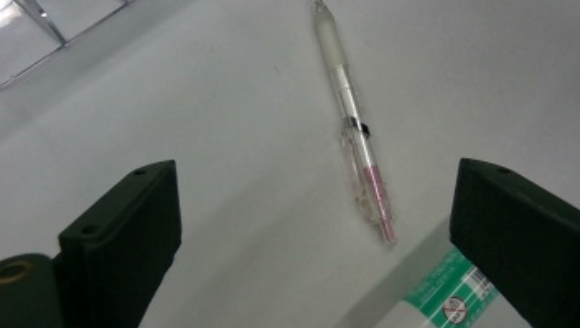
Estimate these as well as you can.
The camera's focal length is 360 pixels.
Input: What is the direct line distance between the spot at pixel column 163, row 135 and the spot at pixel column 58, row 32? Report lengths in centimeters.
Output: ~8.4 centimeters
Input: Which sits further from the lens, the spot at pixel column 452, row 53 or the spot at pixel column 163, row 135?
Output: the spot at pixel column 452, row 53
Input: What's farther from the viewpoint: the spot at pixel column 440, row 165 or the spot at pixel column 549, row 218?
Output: the spot at pixel column 440, row 165
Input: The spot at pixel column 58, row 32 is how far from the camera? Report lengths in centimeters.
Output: ~18.7 centimeters
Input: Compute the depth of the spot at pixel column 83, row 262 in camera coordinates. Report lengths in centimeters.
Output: ~6.1 centimeters
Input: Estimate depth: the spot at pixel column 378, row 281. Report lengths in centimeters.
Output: ~16.6 centimeters
